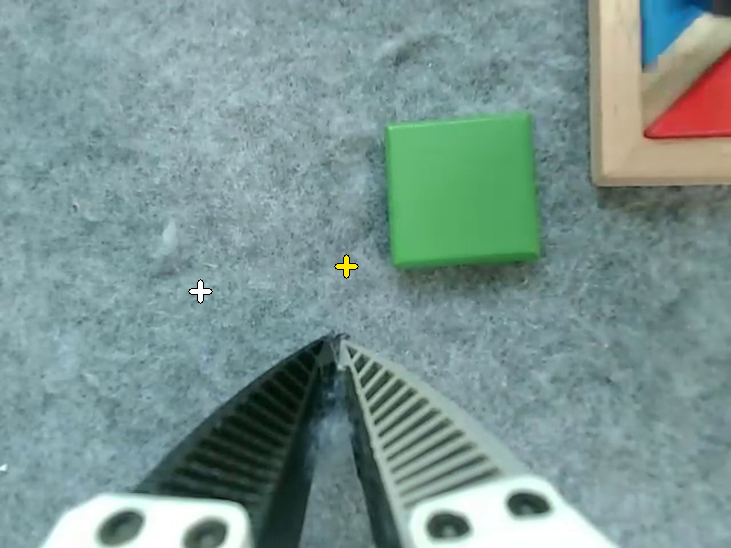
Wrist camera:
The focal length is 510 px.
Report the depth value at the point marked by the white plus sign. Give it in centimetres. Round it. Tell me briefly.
Roughly 14 cm from the viewpoint.

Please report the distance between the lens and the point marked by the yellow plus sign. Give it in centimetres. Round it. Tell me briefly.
Around 13 cm.

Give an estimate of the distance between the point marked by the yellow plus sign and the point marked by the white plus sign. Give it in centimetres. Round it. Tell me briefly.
Roughly 4 cm in a straight line.

